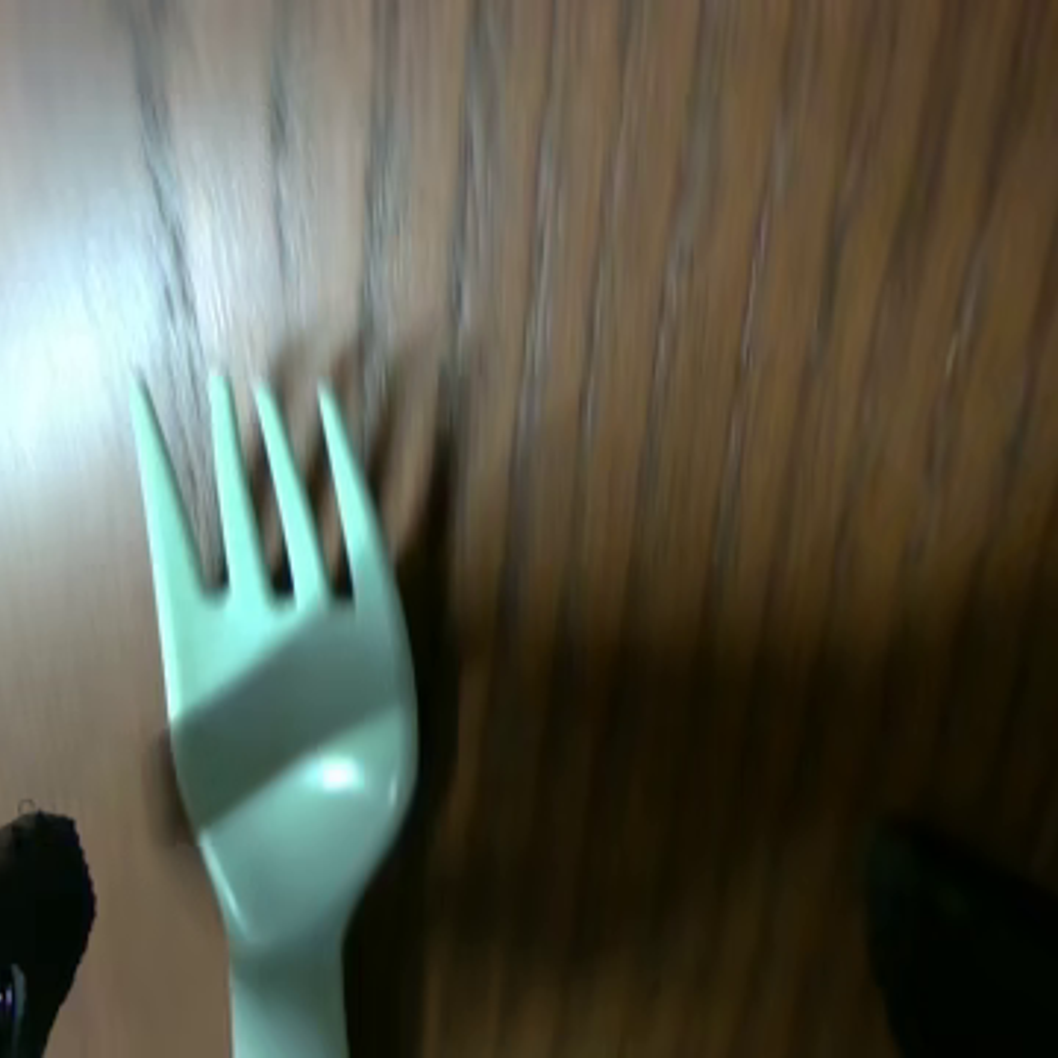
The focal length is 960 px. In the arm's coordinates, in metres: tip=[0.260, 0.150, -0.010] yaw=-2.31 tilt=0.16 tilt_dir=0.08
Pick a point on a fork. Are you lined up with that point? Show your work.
Fork: pixel (292, 706)
Spot straight below the gripper: (463, 828)
Error right in the image ~ -0.016 m
Error up in the image ~ 0.015 m
Image right, in the arm's axes = (cos(yaw), sin(yaw)) = (cos(-2.31), sin(-2.31)) = (-0.674, -0.739)
Image up, in the arm's axes = (-sin(yaw), cos(yaw)) = (0.739, -0.674)
Move = error right * image right + error up * image up = -0.016 * (-0.674, -0.739) + 0.015 * (0.739, -0.674) = (0.022, 0.002) m
New position = tip + move = (0.260, 0.150) + (0.022, 0.002) = (0.282, 0.152) m
Length of the move = sqrt(0.022**2 + 0.002**2) = 0.022 m
Lined up (within 0.02 m)? 0.022 >= 0.02, so no
